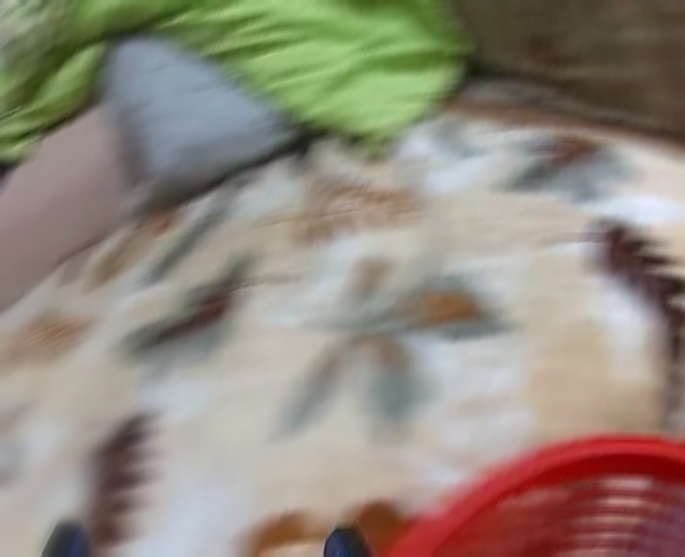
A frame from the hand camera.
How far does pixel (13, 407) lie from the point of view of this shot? 44.2 cm
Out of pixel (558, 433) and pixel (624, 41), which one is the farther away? Pixel (624, 41)
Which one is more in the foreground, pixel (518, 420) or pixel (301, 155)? Pixel (518, 420)
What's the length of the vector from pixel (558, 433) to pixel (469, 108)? 47.6 cm
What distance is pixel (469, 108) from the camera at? 65.1 cm
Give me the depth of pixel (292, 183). 63.4 cm
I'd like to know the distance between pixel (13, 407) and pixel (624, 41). 66.8 cm
